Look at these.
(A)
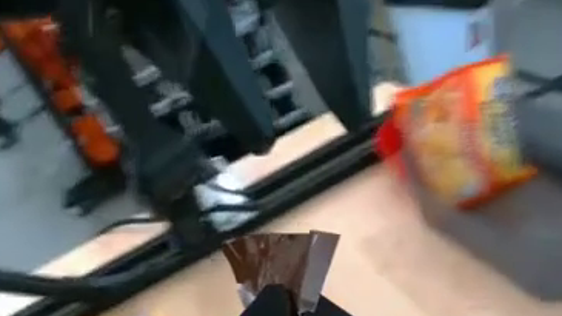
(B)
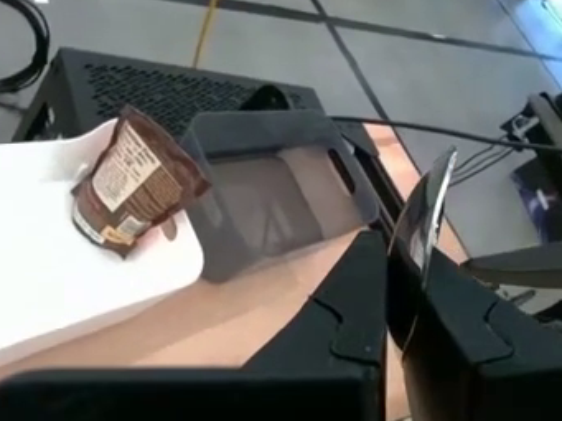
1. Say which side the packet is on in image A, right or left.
right
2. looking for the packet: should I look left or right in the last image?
left
